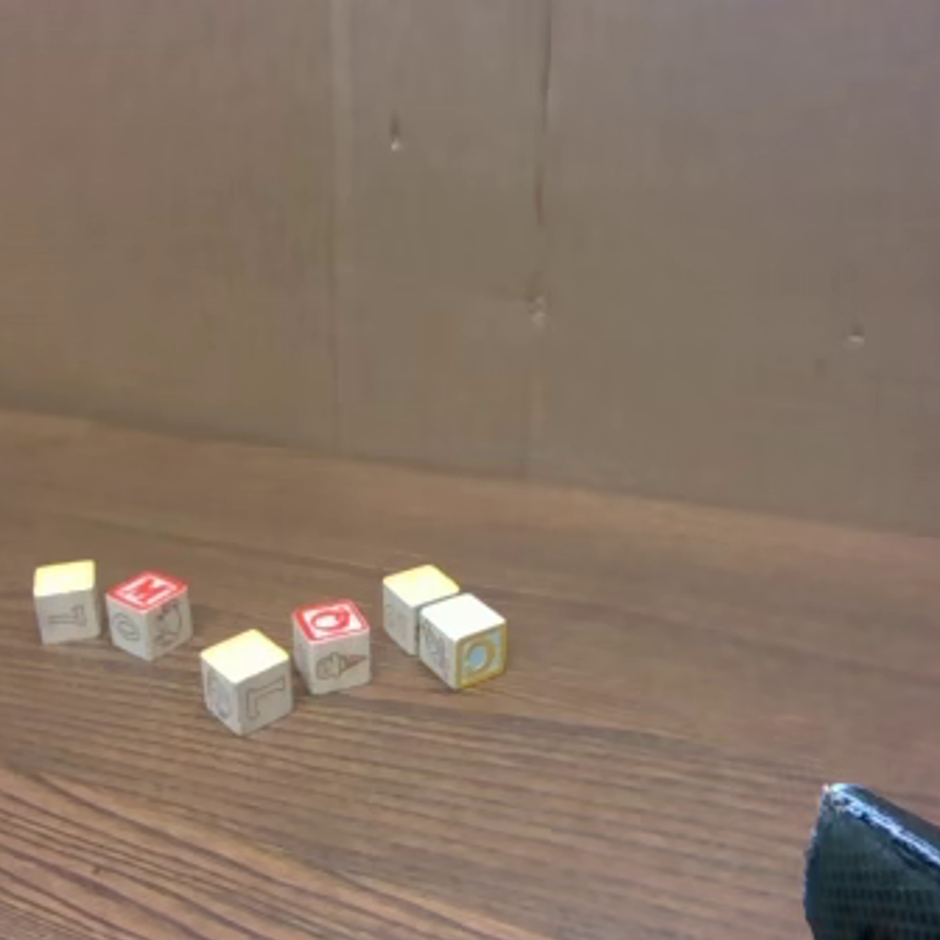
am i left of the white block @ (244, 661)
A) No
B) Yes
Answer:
A
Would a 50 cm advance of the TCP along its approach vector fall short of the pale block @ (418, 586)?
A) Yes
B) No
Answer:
B
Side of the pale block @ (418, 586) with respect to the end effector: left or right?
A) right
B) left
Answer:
A
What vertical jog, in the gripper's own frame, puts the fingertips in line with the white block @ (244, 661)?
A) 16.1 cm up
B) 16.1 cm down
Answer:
B
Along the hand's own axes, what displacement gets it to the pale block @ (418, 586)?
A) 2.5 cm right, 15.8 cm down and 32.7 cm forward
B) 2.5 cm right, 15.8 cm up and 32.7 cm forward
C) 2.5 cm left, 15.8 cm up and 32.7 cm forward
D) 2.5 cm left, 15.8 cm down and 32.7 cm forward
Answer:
A
